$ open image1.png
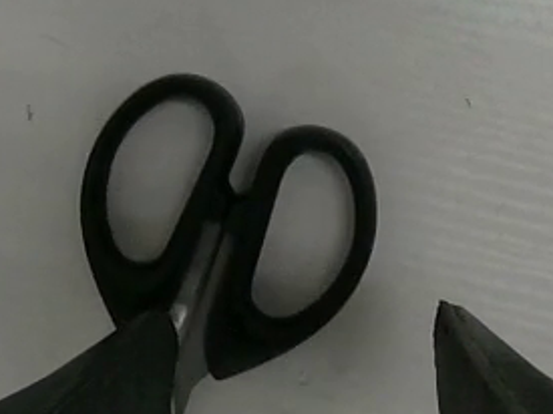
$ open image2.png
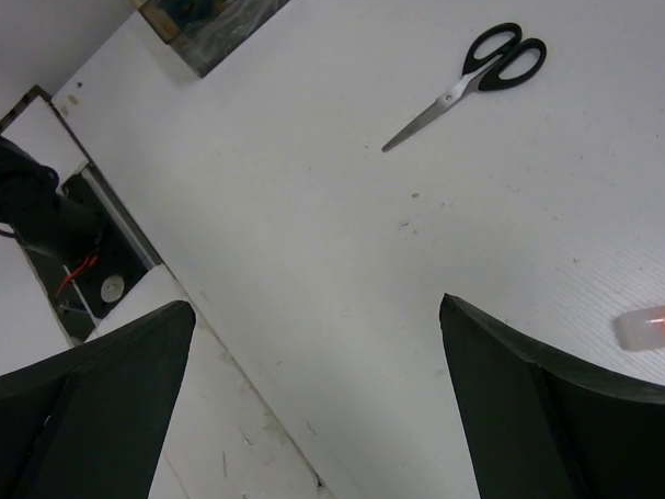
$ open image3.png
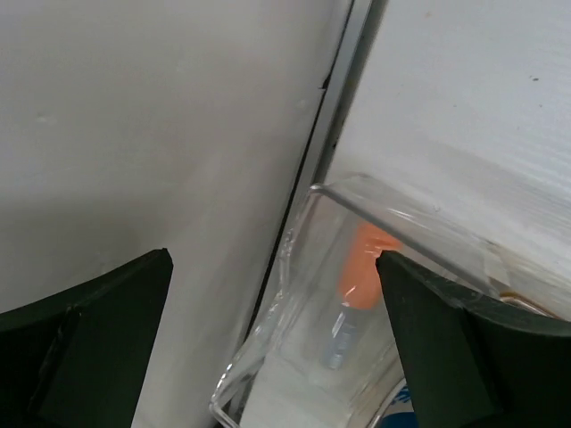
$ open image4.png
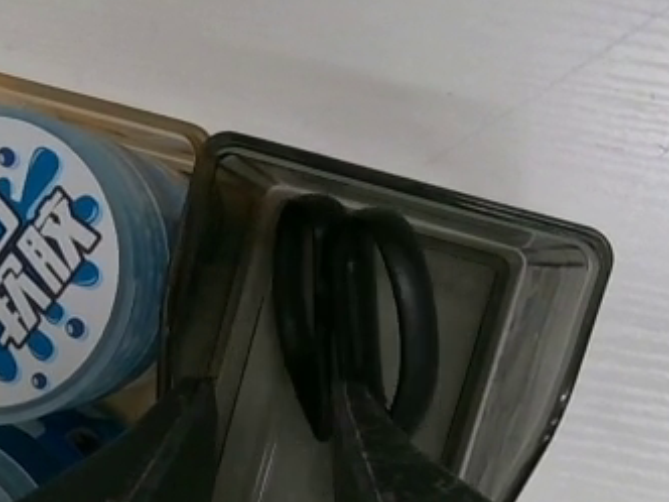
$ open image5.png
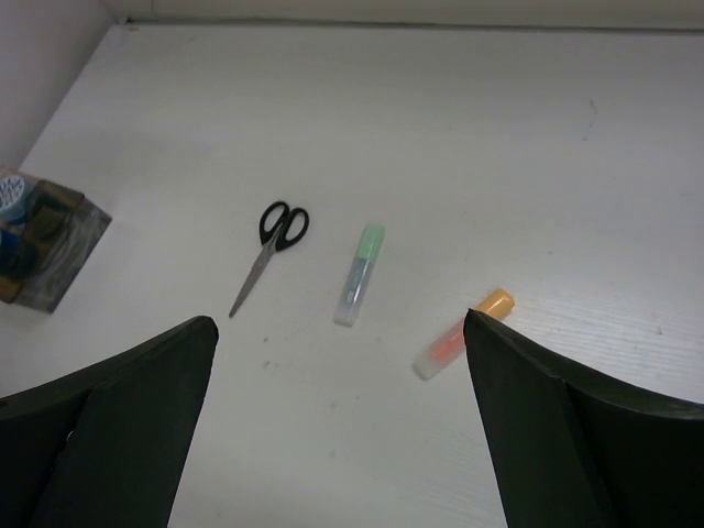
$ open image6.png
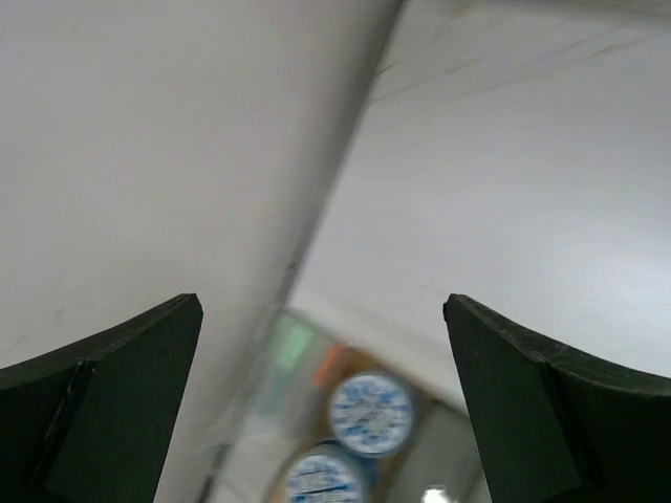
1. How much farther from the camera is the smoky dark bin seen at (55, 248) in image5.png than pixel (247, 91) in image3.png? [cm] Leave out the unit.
39.1
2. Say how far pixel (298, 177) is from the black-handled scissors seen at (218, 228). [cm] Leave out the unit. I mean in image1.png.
2.1
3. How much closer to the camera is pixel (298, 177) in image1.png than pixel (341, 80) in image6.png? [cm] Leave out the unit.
27.3
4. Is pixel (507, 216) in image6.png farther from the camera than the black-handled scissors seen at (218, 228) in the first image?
yes
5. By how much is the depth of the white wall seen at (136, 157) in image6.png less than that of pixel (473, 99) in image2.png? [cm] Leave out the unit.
11.4
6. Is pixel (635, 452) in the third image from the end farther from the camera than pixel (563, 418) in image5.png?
yes
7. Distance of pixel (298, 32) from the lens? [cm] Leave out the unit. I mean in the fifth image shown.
68.5
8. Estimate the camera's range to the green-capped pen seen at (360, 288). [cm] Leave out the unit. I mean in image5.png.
48.4
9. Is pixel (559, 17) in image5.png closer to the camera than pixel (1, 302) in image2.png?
no
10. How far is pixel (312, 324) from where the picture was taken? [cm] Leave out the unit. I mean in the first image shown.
18.0
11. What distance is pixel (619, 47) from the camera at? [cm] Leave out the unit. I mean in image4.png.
20.7
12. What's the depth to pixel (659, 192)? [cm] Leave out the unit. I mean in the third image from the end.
20.5
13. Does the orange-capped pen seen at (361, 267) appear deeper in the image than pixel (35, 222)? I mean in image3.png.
yes
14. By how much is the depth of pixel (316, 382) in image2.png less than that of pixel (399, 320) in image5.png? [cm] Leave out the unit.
12.9
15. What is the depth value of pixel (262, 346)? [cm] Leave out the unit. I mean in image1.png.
18.2
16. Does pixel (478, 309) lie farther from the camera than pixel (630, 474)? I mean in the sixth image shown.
yes
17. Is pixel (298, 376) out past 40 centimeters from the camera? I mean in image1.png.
no
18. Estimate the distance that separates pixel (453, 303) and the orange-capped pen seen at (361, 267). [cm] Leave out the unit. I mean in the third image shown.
12.1
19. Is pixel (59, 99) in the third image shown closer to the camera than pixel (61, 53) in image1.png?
yes
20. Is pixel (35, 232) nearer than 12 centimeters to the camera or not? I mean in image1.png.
no
